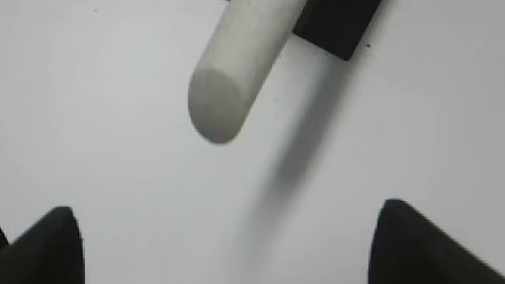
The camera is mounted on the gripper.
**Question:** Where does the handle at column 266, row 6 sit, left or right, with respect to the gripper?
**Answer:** Right

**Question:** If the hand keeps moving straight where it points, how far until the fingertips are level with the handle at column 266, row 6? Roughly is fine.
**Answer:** Roughly 0.05 m

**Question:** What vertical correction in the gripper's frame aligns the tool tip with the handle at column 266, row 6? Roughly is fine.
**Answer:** 0.04 m up

